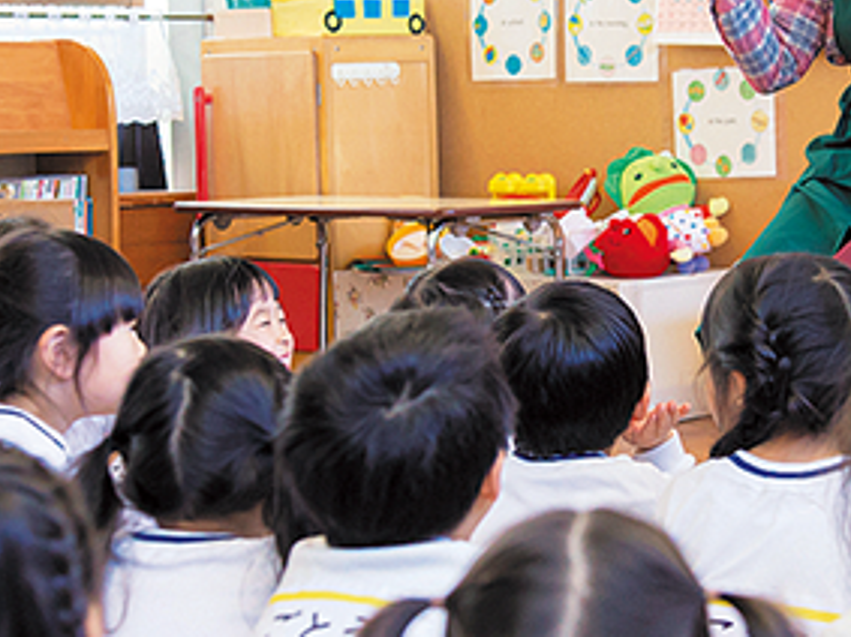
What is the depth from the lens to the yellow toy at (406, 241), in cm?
446.5
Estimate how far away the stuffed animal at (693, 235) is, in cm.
410.2
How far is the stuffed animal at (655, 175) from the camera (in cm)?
426.6
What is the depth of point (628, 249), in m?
3.93
